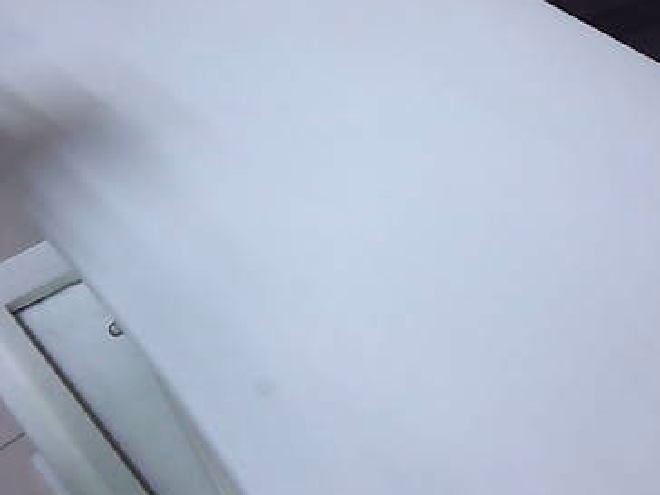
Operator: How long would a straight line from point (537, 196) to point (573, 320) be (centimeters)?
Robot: 10
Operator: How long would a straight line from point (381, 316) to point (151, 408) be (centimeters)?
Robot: 45
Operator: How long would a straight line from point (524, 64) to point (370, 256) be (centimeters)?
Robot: 24
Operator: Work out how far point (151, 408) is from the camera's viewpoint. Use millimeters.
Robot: 829
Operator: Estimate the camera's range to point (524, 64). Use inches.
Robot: 24
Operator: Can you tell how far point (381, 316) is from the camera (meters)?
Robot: 0.44
